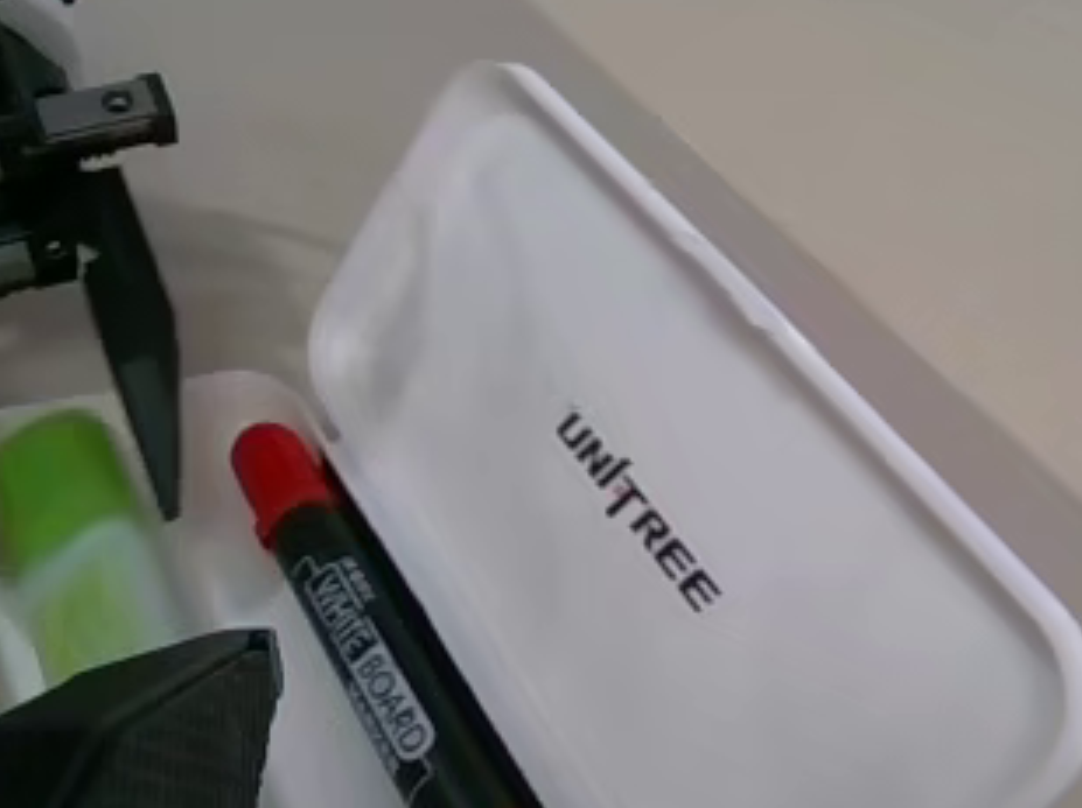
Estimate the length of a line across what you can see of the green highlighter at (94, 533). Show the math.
Real span ≈ 2.8 cm
Edge pixels: (7, 565), (145, 515)
Span in the image = sqrt((145 - 7)^2 + (565 - 515)^2) = 147 px
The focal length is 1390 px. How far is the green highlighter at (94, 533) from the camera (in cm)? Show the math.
Depth = focal length * real span / span in the image = 1390 * 2.8 / 147 = 26.5 cm
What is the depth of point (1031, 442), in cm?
38.8
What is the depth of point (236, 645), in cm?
9.5
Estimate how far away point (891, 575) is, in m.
0.20
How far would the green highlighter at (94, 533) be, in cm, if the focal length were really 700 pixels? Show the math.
Depth = focal length * real span / span in the image = 700 * 2.8 / 147 = 13.3 cm
